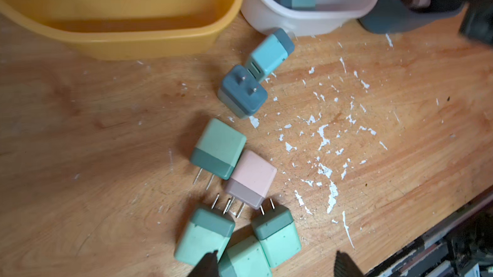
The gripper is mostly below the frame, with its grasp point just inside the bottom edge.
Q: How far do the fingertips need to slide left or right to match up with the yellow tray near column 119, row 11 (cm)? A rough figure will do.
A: 14 centimetres left
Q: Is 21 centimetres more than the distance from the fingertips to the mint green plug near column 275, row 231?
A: yes
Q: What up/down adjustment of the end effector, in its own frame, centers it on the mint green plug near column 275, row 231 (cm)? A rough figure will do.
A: 8 centimetres down
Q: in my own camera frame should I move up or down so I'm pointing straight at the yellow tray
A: up
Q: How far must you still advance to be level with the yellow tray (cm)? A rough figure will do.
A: approx. 16 centimetres
